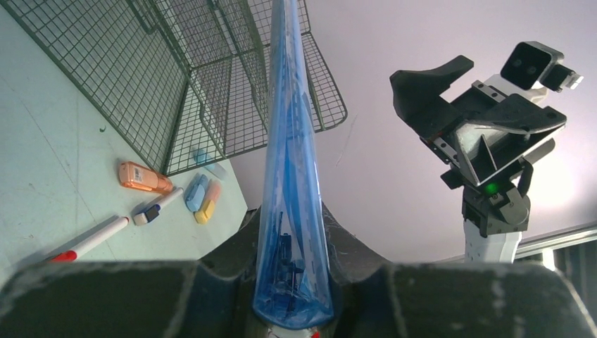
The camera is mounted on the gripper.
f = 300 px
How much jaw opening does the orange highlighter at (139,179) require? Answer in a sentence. The true width of the orange highlighter at (139,179) is 0.025 m.
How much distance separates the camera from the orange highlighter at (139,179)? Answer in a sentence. Relative to the camera, the orange highlighter at (139,179) sits at a depth of 0.318 m.
